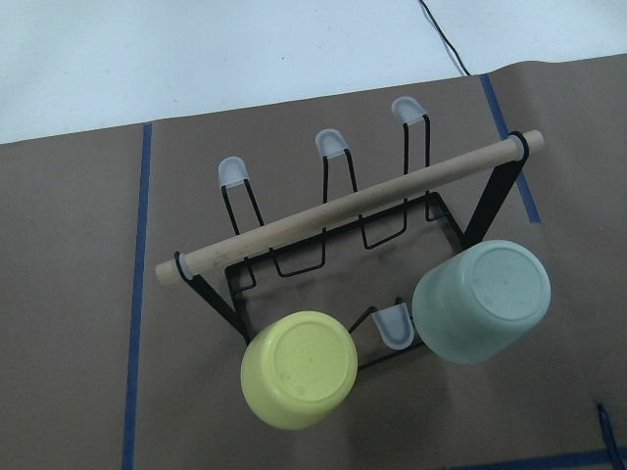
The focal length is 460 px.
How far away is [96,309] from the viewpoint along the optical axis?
0.45m

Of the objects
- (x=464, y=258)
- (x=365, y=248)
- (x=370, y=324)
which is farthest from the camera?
(x=365, y=248)

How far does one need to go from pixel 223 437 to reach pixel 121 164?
0.32 m

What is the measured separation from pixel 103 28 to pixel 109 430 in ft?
2.19

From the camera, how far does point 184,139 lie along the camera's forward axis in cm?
53.1

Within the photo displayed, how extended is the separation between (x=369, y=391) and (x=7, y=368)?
0.34 meters

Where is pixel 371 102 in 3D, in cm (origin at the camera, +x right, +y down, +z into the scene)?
(6.7, -15.8, 53.2)

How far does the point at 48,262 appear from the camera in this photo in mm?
477

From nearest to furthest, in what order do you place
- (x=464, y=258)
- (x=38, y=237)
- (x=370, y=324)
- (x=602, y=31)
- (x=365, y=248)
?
1. (x=464, y=258)
2. (x=370, y=324)
3. (x=365, y=248)
4. (x=38, y=237)
5. (x=602, y=31)

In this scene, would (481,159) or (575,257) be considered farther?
(575,257)

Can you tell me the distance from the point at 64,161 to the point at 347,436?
436 millimetres

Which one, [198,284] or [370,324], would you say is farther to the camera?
[370,324]

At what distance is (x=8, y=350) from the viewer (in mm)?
442

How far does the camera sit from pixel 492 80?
53.0cm

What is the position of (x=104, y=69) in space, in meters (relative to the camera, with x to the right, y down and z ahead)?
(-0.338, -0.273, 0.735)

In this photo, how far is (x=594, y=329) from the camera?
409 mm

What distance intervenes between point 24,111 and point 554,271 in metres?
0.77

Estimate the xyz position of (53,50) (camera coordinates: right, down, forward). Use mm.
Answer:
(-438, -315, 762)

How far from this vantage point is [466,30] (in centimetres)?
70.9

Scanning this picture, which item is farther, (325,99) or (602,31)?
(602,31)

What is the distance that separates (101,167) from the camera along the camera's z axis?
0.52 meters

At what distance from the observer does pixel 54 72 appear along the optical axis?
29.12 inches

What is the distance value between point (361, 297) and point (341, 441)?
12.7 cm
